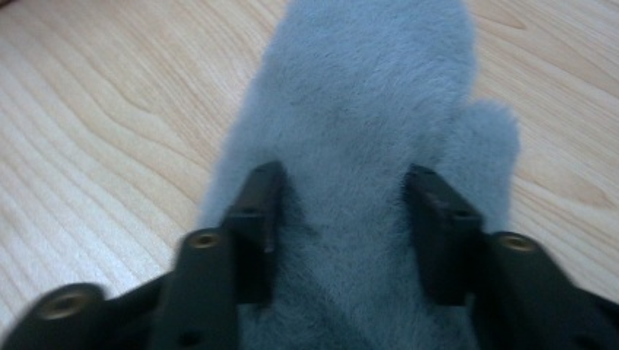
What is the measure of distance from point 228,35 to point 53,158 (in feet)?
0.293

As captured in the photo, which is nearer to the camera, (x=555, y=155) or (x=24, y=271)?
(x=24, y=271)

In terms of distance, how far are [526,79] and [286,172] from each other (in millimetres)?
123

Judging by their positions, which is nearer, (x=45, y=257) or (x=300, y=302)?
(x=300, y=302)

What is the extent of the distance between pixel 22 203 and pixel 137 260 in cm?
5.0

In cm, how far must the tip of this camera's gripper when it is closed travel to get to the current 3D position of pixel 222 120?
5.6

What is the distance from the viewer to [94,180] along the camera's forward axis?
0.119 metres

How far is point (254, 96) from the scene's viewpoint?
0.389 ft

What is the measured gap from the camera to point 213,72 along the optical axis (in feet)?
0.460

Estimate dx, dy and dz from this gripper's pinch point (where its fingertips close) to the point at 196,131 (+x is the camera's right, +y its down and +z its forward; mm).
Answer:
(-54, -24, 16)

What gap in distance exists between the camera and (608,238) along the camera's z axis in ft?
0.375

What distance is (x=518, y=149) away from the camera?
127 mm

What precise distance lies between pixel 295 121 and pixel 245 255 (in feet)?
0.151

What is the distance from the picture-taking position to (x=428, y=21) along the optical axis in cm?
10.5

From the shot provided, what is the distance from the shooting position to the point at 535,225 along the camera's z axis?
116 millimetres

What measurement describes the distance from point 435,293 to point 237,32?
0.452 ft

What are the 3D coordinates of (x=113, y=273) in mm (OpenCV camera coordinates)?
(-66, 33, 106)

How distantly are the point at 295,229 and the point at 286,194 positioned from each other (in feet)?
0.034

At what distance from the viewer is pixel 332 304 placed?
82mm

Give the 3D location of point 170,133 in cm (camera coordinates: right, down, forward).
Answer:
(-5.6, -1.7, 12.8)

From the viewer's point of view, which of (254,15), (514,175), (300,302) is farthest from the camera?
(254,15)

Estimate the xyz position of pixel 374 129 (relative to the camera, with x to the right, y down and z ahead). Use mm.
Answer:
(19, -13, 92)

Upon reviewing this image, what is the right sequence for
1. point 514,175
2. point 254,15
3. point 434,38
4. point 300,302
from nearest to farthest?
point 300,302 → point 434,38 → point 514,175 → point 254,15

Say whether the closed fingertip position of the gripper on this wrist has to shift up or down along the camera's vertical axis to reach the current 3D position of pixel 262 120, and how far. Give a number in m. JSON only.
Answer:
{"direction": "up", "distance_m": 0.025}

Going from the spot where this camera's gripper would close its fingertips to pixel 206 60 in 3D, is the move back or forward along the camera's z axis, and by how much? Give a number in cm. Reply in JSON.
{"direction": "forward", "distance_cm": 3.0}

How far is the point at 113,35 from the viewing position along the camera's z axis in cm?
14.7

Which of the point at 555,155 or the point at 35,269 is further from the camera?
the point at 555,155
